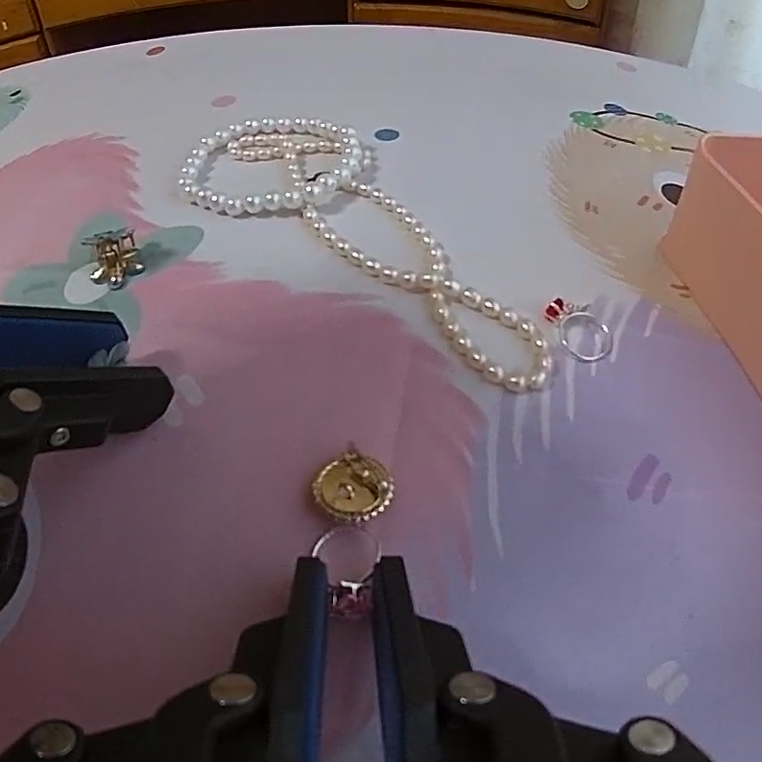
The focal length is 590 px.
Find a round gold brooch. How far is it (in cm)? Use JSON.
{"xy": [354, 491], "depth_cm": 14.3}
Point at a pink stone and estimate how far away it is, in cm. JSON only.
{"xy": [349, 577], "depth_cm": 13.4}
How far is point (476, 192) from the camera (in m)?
0.206
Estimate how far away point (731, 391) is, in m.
0.155
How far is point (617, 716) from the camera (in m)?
0.111
